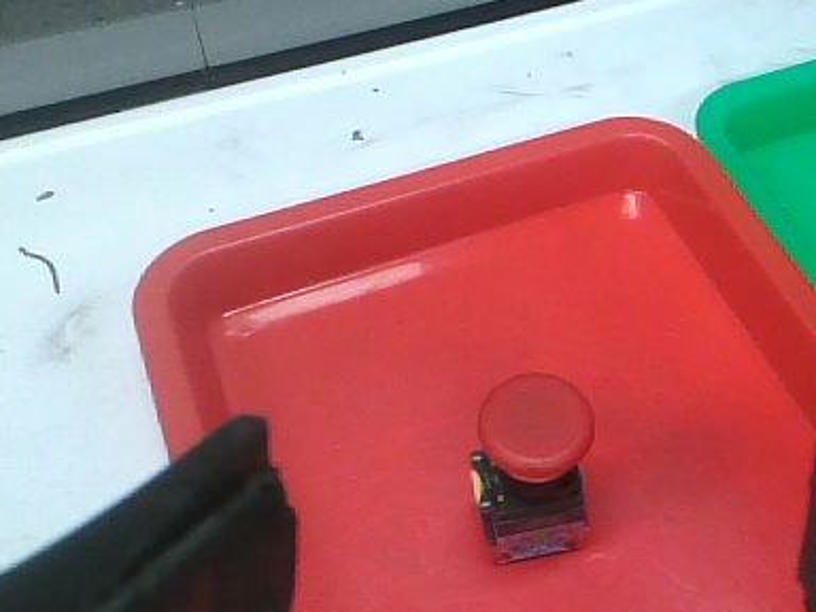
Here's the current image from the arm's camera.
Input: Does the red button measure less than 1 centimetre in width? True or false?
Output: false
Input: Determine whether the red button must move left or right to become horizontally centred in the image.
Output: left
